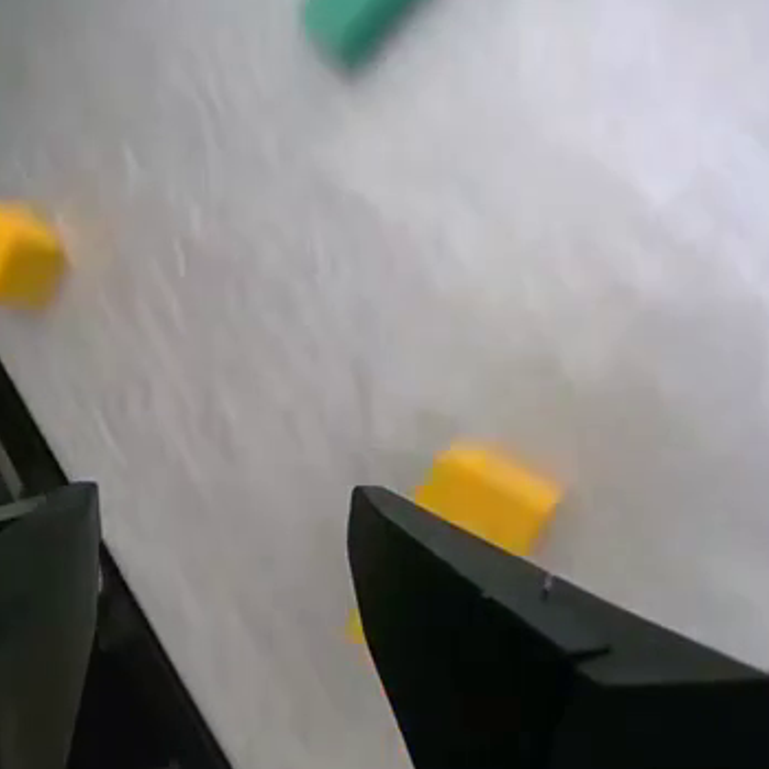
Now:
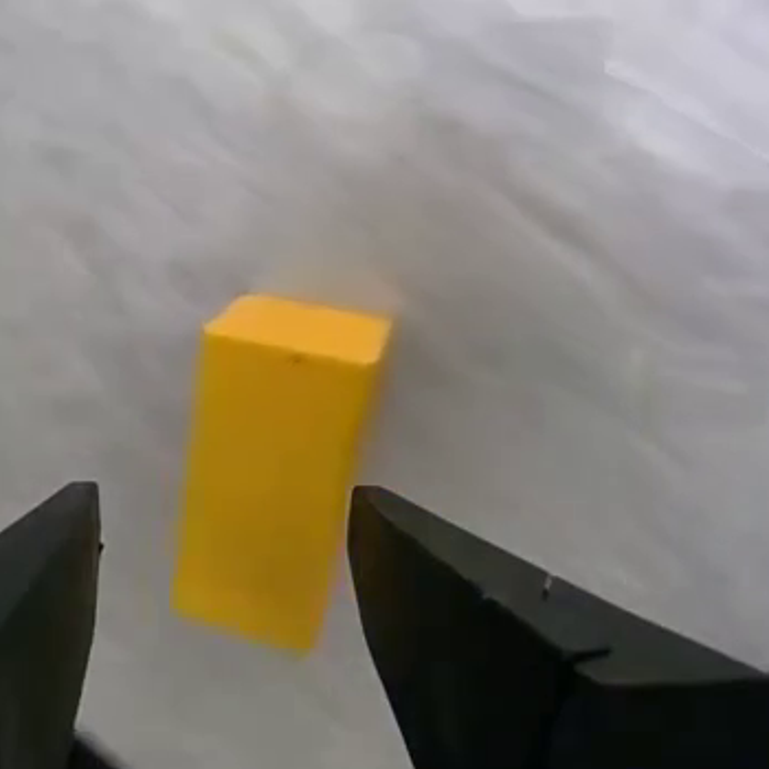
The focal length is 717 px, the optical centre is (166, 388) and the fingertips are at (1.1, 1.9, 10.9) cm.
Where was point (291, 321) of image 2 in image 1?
[495, 468]
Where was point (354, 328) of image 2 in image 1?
[537, 485]
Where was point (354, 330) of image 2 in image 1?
[537, 487]
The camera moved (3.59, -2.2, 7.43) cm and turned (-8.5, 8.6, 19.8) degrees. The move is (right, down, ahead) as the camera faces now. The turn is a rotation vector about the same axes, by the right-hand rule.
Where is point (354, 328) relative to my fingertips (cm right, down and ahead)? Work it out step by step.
Same point in image 1: (537, 485)
Lens distortion: small
With the camera's turn undone = (537, 485) rotated by (8.5, -8.6, -19.8) degrees = (405, 272)
Shift in y = 272 - 328 = -56 px
Pixels from centre = 272 - 388 = -116 px
Depth = (focal length * move down - pixels from centre * move ahead) / shift = (717 * (-2.2) - (-116) * 7.43) / (-56) = (-1577.4 - (-861.88)) / (-56) = -715.52 / (-56) = 12.8 cm
Right of the camera = (x - centre x) * depth / focal length = (354 - 166) * 12.8 / 717 = 3.4 cm
Down from the camera = (y - centre y) * depth / focal length = (328 - 388) * 12.8 / 717 = -1.1 cm
From the fingertips = (right, down, depth) - fingertips = (3.4, -1.1, 12.8) - (1.1, 1.9, 10.9) = (2.3, -3.0, 1.9) cm
Between the fingers? no
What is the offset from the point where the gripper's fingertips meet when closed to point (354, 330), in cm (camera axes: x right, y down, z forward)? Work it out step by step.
Same point in image 1: (537, 487)
Lens distortion: small
With the camera's turn undone = (537, 487) rotated by (8.5, -8.6, -19.8) degrees = (405, 273)
Shift in y = 273 - 330 = -57 px
Pixels from centre = 273 - 388 = -115 px
Depth = (focal length * move down - pixels from centre * move ahead) / shift = (717 * (-2.2) - (-115) * 7.43) / (-57) = (-1577.4 - (-854.45)) / (-57) = -722.95 / (-57) = 12.7 cm
Right of the camera = (x - centre x) * depth / focal length = (354 - 166) * 12.7 / 717 = 3.3 cm
Down from the camera = (y - centre y) * depth / focal length = (330 - 388) * 12.7 / 717 = -1.0 cm
From the fingertips = (right, down, depth) - fingertips = (3.3, -1.0, 12.7) - (1.1, 1.9, 10.9) = (2.2, -2.9, 1.8) cm
Between the fingers? no
